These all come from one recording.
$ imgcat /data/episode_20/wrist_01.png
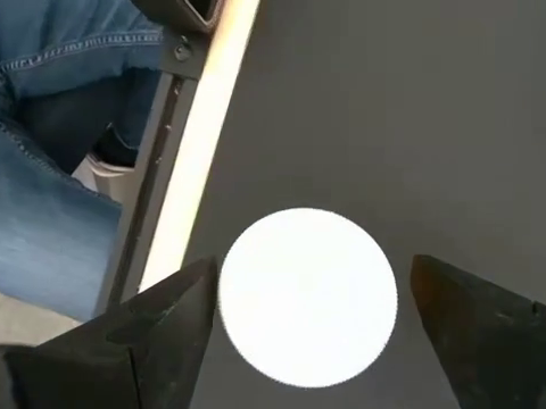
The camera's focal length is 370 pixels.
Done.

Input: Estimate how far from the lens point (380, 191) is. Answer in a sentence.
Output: The distance from the camera to point (380, 191) comes out to 15.7 centimetres.
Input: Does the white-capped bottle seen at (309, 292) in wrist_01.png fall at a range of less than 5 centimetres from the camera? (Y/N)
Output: N.
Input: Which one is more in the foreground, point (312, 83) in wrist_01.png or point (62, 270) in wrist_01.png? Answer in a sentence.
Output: Between point (312, 83) in wrist_01.png and point (62, 270) in wrist_01.png, the one more in the foreground is point (312, 83) in wrist_01.png.
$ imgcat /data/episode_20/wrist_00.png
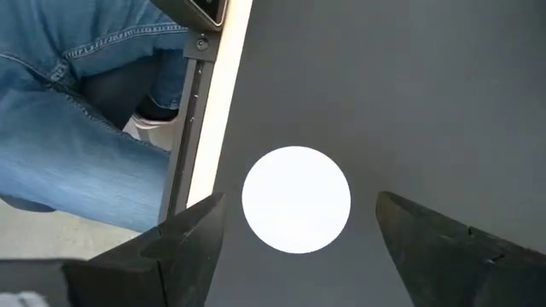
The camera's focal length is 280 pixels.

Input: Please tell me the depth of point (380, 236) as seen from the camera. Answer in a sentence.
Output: Looking through the camera, point (380, 236) is about 17.6 centimetres away.
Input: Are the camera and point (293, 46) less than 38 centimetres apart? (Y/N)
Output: Y.
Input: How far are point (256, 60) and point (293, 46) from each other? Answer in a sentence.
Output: The distance from point (256, 60) to point (293, 46) is 2.6 centimetres.
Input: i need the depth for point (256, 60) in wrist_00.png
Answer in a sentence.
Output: Point (256, 60) in wrist_00.png appears at a camera distance of 18.9 centimetres.
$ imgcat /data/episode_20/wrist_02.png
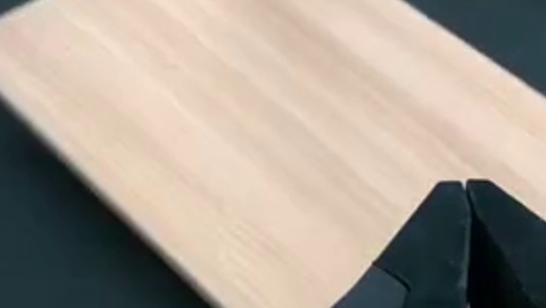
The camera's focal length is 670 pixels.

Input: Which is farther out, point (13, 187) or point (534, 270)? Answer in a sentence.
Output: Looking at point (13, 187) and point (534, 270), the one further back is point (13, 187).
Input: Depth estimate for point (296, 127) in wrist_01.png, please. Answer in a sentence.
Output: From the lens, point (296, 127) in wrist_01.png is about 16.6 centimetres away.
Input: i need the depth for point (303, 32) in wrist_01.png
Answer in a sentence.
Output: The depth of point (303, 32) in wrist_01.png is 16.7 centimetres.
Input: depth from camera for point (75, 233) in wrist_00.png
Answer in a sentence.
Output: Point (75, 233) in wrist_00.png is at a depth of 94.6 centimetres.
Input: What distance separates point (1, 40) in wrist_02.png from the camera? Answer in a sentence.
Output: Along the camera's viewing axis, point (1, 40) in wrist_02.png is 36.2 centimetres out.
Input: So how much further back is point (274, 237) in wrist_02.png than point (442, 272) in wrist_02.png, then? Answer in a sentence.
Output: The camera's distance to point (274, 237) in wrist_02.png is greater than its distance to point (442, 272) in wrist_02.png by 23.1 centimetres.
